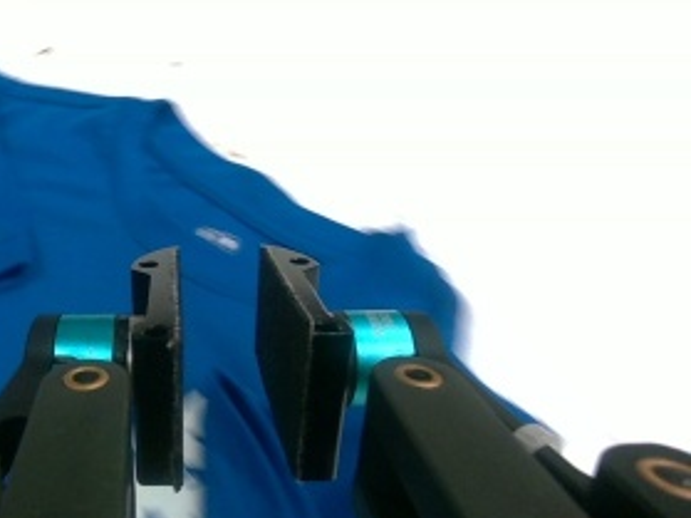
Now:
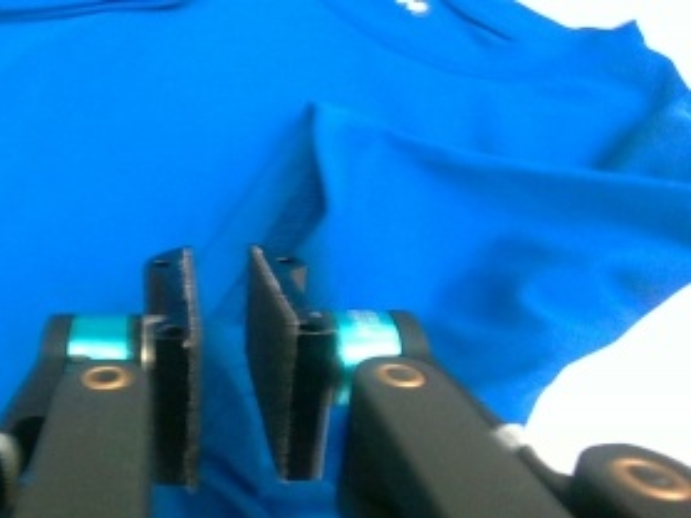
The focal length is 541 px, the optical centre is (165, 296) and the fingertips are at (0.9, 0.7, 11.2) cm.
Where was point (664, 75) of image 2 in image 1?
[433, 283]
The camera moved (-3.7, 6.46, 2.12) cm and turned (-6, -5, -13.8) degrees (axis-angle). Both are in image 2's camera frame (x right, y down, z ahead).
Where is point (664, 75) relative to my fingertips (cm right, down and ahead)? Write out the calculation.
In image 1: (433, 283)
Lens distortion: small
With the camera's turn undone = (433, 283) rotated by (6, 5, 13.8) degrees = (497, 298)
Parallax in y = 298 - 75 = 223 px
Pixels from centre = 298 - 296 = 2 px
Depth = (focal length · move down - pixels from centre · move ahead) / parallax = (541 · 6.46 - 2 · 2.12) / 223 = (3494.86 - 4.24) / 223 = 3490.62 / 223 = 15.7 cm
Right of the camera = (x - centre x) · depth / focal length = (664 - 165) · 15.7 / 541 = 14.5 cm
Down from the camera = (y - centre y) · depth / focal length = (75 - 296) · 15.7 / 541 = -6.4 cm
From the fingertips = (right, down, depth) - fingertips = (14.5, -6.4, 15.7) - (0.9, 0.7, 11.2) = (13.6, -7.1, 4.5) cm
Between the fingers? no
